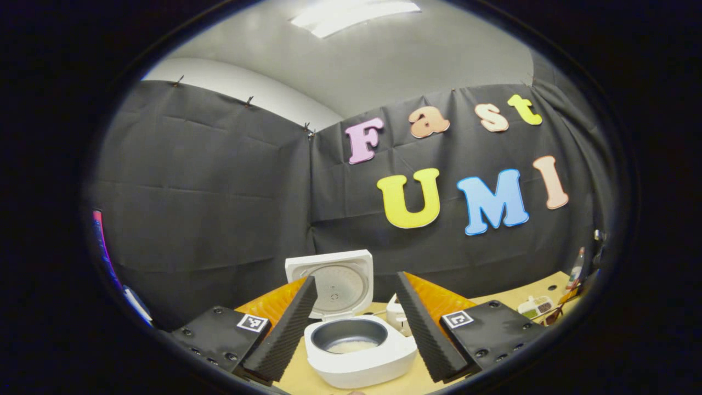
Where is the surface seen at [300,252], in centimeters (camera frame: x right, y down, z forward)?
(-34.5, 41.2, 109.1)

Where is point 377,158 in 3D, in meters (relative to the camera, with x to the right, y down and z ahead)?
(0.157, -0.284, 1.052)

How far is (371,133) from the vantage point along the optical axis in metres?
1.114

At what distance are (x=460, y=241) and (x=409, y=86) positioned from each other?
2692mm

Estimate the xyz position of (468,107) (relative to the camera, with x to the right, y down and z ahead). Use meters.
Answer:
(0.684, -0.606, 0.727)

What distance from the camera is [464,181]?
727mm

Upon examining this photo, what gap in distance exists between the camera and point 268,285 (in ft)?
2.660

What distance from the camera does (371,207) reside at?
3.308ft

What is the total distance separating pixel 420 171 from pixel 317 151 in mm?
868

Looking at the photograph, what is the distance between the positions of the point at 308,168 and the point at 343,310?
1.184m

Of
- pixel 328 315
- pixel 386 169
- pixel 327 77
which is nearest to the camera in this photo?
pixel 328 315

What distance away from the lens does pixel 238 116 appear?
85.3cm

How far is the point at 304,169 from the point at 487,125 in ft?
4.294

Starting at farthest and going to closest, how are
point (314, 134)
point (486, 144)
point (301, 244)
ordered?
point (314, 134), point (301, 244), point (486, 144)

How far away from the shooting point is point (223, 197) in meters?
0.728

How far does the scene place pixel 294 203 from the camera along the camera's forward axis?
1.161 metres

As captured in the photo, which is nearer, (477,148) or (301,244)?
(477,148)

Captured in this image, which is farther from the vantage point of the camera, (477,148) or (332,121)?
(332,121)

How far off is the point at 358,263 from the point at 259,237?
2.197 ft

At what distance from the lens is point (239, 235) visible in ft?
2.515

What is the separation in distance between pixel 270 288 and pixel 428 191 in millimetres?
1072

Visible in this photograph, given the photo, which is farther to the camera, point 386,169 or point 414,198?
point 386,169

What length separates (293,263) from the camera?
42.0 centimetres
